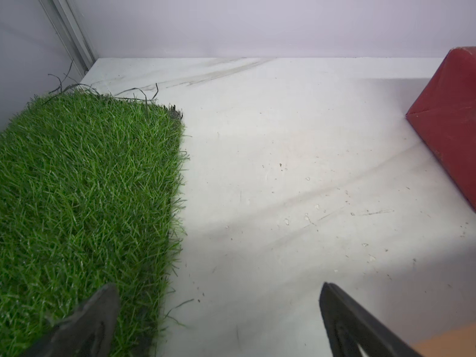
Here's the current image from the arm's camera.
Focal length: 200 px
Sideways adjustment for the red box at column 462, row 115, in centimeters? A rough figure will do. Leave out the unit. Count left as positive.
-22
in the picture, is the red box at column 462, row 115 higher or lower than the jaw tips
higher
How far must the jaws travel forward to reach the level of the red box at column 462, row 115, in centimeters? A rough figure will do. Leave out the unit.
13
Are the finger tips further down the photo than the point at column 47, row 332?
no
